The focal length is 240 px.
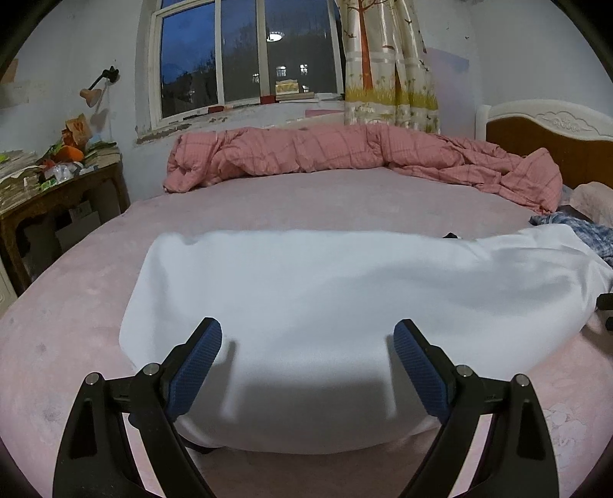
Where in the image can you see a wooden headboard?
(556, 142)

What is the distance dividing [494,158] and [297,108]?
981mm

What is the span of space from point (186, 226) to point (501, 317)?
53.3cm

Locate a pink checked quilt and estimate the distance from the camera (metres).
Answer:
[345, 157], 0.897 metres

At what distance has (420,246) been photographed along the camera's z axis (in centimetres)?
20.7

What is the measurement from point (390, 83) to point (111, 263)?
1.304 m

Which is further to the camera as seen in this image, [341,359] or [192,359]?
[341,359]

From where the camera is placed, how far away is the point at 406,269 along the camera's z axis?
7.28 inches

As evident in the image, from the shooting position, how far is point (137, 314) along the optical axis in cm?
12.6

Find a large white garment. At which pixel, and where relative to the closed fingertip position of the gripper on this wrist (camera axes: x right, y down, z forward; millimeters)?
(326, 307), offset (15, -1, 23)

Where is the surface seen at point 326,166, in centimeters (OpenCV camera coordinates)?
(8.8, -35.7, 89.6)

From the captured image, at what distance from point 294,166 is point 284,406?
890 millimetres

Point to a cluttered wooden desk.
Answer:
(53,191)

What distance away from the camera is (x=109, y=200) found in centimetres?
104.9

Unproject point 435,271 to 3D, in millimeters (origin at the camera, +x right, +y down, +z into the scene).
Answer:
(115, 14, 184)

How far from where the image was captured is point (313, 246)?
0.640ft

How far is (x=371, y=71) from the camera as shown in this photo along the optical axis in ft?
2.884

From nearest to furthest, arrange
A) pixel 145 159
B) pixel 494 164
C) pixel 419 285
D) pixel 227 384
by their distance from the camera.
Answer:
pixel 227 384 → pixel 419 285 → pixel 494 164 → pixel 145 159

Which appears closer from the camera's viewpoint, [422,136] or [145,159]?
[422,136]

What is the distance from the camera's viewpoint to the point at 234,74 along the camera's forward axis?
1055mm

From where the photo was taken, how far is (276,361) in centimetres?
11.7
